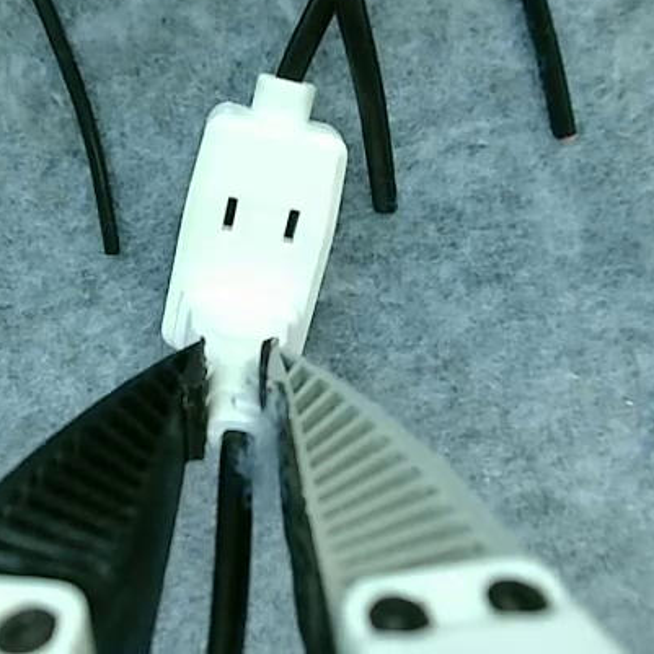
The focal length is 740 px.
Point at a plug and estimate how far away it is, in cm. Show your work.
Location: (263, 201)
Opposite edges: (178, 244), (322, 280)
Span in the image = √((322 - 178)² + (280 - 244)²) = 148 px
Actual span ≈ 2.9 cm
Distance = focal length × actual span / span in the image = 740 × 2.9 / 148 = 14.5 cm
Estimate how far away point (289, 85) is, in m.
0.134
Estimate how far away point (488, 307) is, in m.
0.165
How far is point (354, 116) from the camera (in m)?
0.153
